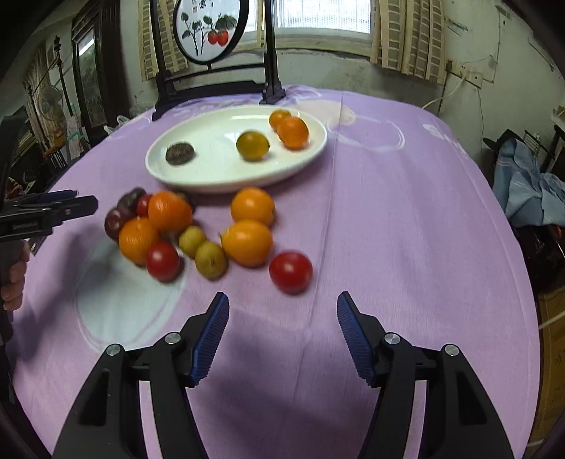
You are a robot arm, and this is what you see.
Prompt: Is the red tomato @ column 290, row 272 farther from the camera than pixel column 162, row 137? Answer yes or no.
Response: no

Prompt: Between pixel column 306, row 296 and the red tomato @ column 290, row 272, what's the distance (metres)?
Response: 0.026 metres

Prompt: What's the camera depth reading for pixel column 409, row 105 (metres)?
Response: 0.435 metres

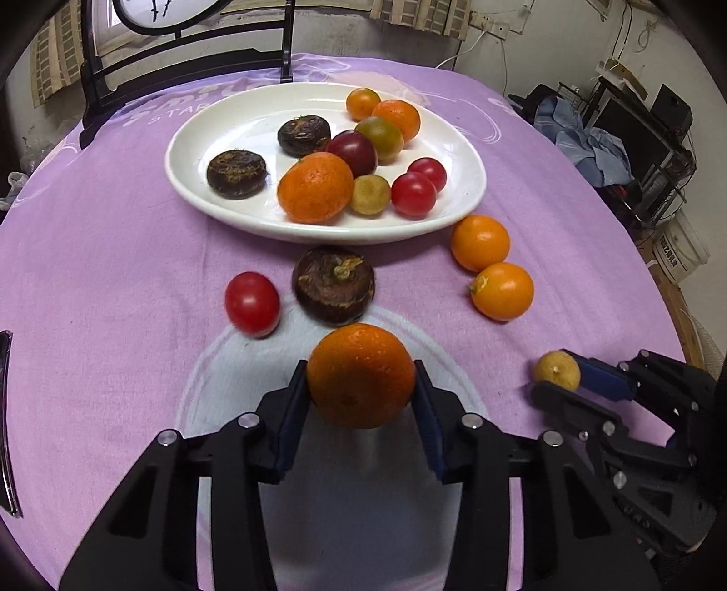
Prompt: Is the red tomato @ column 251, row 303 farther from the camera than the orange @ column 361, row 375? Answer yes or no.
Response: yes

Prompt: Between pixel column 450, row 108 and the red tomato @ column 251, row 303, what's the distance (metres)?
Response: 0.378 metres

Prompt: What's the camera depth reading for the dark brown fruit @ column 333, row 284 (metres)?
Response: 0.130 metres

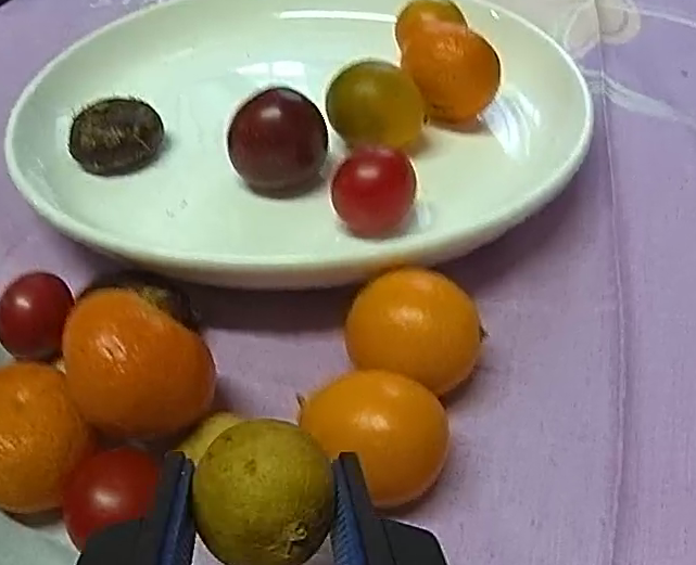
Prompt: Is pixel column 312, row 488 farther from the camera than pixel column 614, row 161? Answer yes or no.
Response: no

Prompt: Between pixel column 191, row 277 and the yellow-green fruit @ column 263, row 496, what's the distance (metres)?
Response: 0.116 metres

Prompt: What's the camera depth reading for the yellow-green fruit @ column 263, row 496 (metres)?
Response: 0.103 metres

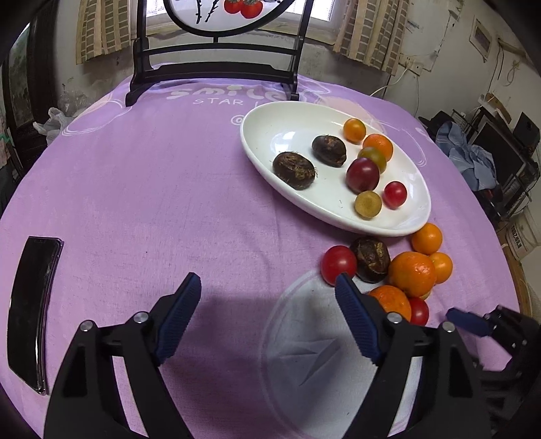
Prompt: Is the chestnut @ column 370, row 258 farther from the camera than the white oval plate @ column 271, row 125? Answer yes or no.
Response: no

Prompt: Between the round painted screen @ column 216, row 72 and pixel column 391, row 248, what's the distance (metres)?
Response: 0.450 metres

Prompt: What's the camera depth reading for the round painted screen @ column 216, row 72 (metres)?
Response: 0.349 metres

